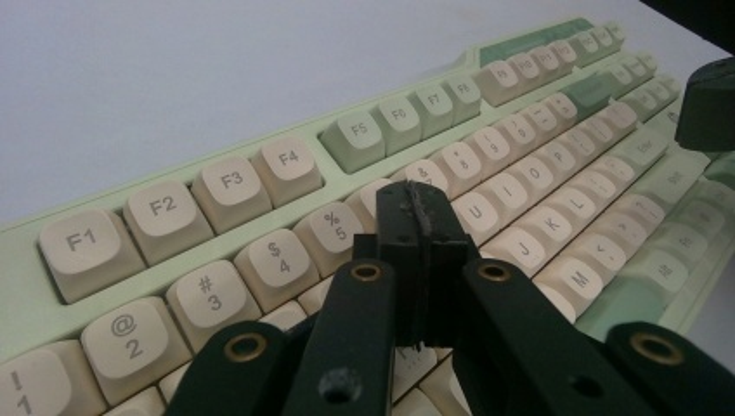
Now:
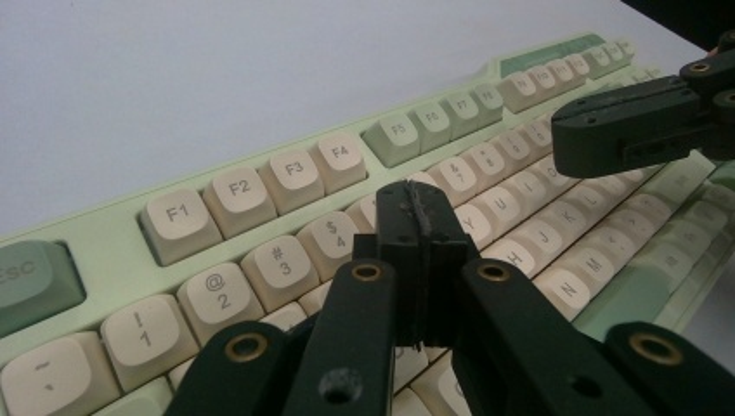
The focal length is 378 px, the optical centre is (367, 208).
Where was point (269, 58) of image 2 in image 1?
[227, 49]
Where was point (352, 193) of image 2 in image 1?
[305, 205]
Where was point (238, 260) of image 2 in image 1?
[162, 292]
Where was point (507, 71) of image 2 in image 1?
[486, 60]
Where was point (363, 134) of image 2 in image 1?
[320, 135]
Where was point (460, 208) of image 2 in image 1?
hidden
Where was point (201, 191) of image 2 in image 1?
[120, 210]
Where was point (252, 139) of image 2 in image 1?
[202, 141]
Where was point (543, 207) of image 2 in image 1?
[525, 212]
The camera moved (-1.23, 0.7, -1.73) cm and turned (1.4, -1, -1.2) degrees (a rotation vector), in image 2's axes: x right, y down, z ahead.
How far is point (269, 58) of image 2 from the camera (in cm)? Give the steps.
Match in image 1: (227, 49)
Lens distortion: small
With the camera's turn undone = (227, 49) rotated by (-1.4, 1, 1.2) degrees = (239, 58)
Shift in x = 239 − 269 = -30 px
Pixels from centre = 239 − 367 = -128 px
Depth = (focal length × move right − pixels from centre × move ahead) / shift = (378 × (-1.23) − (-128) × (-1.73)) / (-30) = (-464.94 − 221.44) / (-30) = -686.38 / (-30) = 22.9 cm
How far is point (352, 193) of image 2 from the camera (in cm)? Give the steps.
Match in image 1: (305, 205)
Lens distortion: small
With the camera's turn undone = (305, 205) rotated by (-1.4, 1, 1.2) degrees = (312, 213)
Shift in x = 312 − 352 = -40 px
Pixels from centre = 312 − 367 = -55 px
Depth = (focal length × move right − pixels from centre × move ahead) / shift = (378 × (-1.23) − (-55) × (-1.73)) / (-40) = (-464.94 − 95.15) / (-40) = -560.09 / (-40) = 14.0 cm
